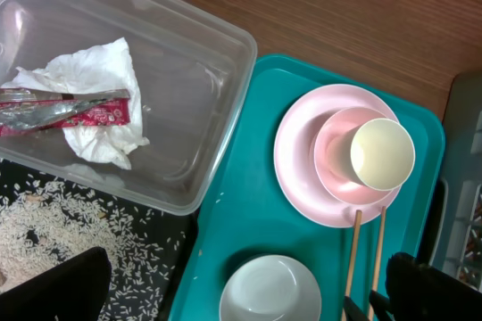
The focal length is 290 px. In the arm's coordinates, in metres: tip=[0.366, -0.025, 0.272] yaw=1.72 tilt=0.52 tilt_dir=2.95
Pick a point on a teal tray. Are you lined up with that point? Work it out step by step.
Teal tray: pixel (252, 224)
Where the gripper would land: (208, 194)
Error right in the image ≈ 0.056 m
Error up in the image ≈ -0.039 m
Image right, in the arm's axes = (cos(yaw), sin(yaw)) = (cos(1.72), sin(1.72)) = (-0.149, 0.989)
Image up, in the arm's axes = (-sin(yaw), cos(yaw)) = (-0.989, -0.149)
Move = error right × image right + error up × image up = 0.056 × (-0.149, 0.989) + (-0.039) × (-0.989, -0.149) = (0.030, 0.061) m
New position = tip + move = (0.366, -0.025) + (0.030, 0.061) = (0.396, 0.036) m
Distance to move = √(0.030² + 0.061²) = 0.068 m
Lined up (within 0.02 m)? 0.068 ≥ 0.02, so no
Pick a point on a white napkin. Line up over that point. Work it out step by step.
White napkin: pixel (95, 70)
Where the gripper would land: (208, 194)
Error right in the image ≈ -0.128 m
Error up in the image ≈ 0.140 m
Image right, in the arm's axes = (cos(yaw), sin(yaw)) = (cos(1.72), sin(1.72)) = (-0.149, 0.989)
Image up, in the arm's axes = (-sin(yaw), cos(yaw)) = (-0.989, -0.149)
Move = error right × image right + error up × image up = -0.128 × (-0.149, 0.989) + 0.140 × (-0.989, -0.149) = (-0.119, -0.147) m
New position = tip + move = (0.366, -0.025) + (-0.119, -0.147) = (0.247, -0.172) m
Distance to move = √((-0.119)² + (-0.147)²) = 0.189 m
Lined up already (within 0.02 m)? 0.189 ≥ 0.02, so no
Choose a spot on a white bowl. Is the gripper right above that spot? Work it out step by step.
White bowl: pixel (271, 291)
Where the gripper would land: (208, 194)
Error right in the image ≈ 0.082 m
Error up in the image ≈ -0.126 m
Image right, in the arm's axes = (cos(yaw), sin(yaw)) = (cos(1.72), sin(1.72)) = (-0.149, 0.989)
Image up, in the arm's axes = (-sin(yaw), cos(yaw)) = (-0.989, -0.149)
Move = error right × image right + error up × image up = 0.082 × (-0.149, 0.989) + (-0.126) × (-0.989, -0.149) = (0.112, 0.100) m
New position = tip + move = (0.366, -0.025) + (0.112, 0.100) = (0.478, 0.075) m
Distance to move = √(0.112² + 0.100²) = 0.150 m
Lined up (within 0.02 m)? 0.150 ≥ 0.02, so no
